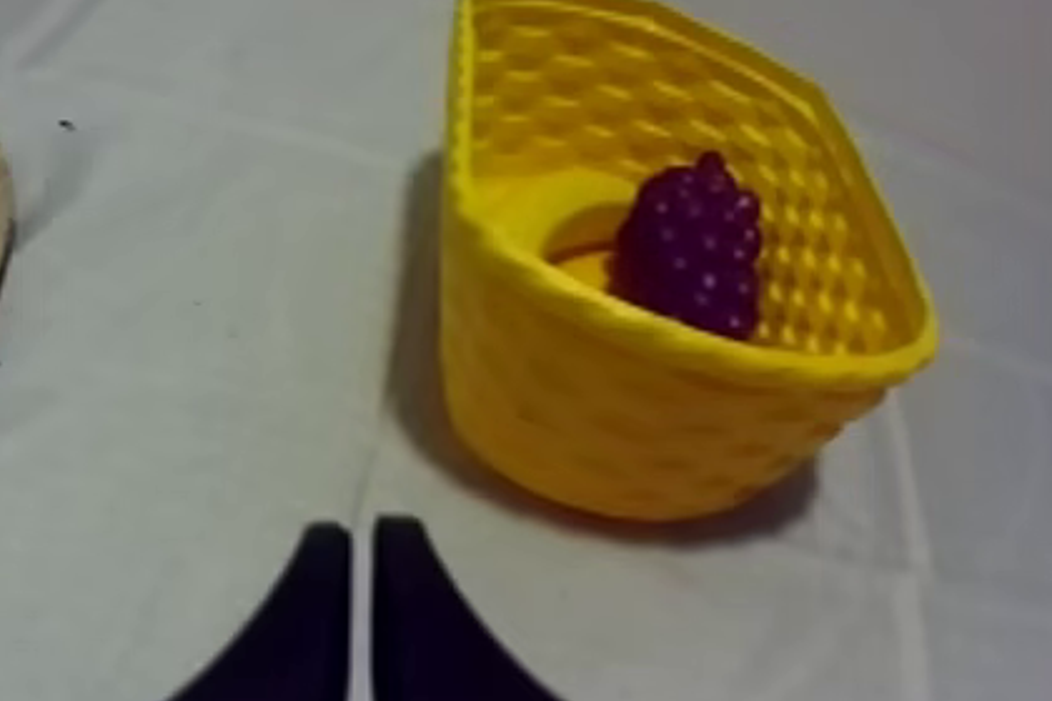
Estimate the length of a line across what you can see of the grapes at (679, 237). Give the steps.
True span ≈ 6.0 cm
Opposite edges: (619, 227), (760, 251)
Span in pixels = √((760 − 619)² + (251 − 227)²) = 143 px
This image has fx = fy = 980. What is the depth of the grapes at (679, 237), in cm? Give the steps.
Distance from the camera = focal length × true span / span in pixels = 980 × 6.0 / 143 = 41.1 cm
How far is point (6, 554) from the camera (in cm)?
27.6
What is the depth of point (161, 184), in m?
0.412
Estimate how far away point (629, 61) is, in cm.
42.3
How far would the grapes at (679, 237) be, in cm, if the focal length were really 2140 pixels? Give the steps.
Distance from the camera = focal length × true span / span in pixels = 2140 × 6.0 / 143 = 89.8 cm
